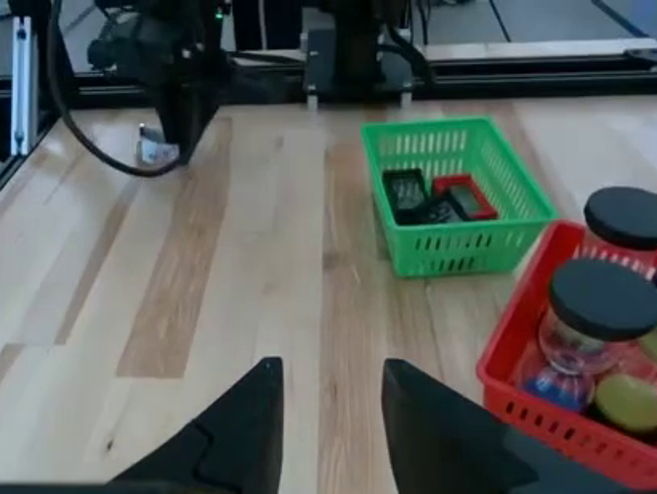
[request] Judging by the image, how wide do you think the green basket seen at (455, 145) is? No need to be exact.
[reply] about 12 cm
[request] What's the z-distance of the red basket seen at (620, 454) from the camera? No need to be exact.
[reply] about 24 cm
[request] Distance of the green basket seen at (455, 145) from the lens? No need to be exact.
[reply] about 46 cm
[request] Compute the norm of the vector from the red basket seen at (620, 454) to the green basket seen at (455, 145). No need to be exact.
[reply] about 30 cm
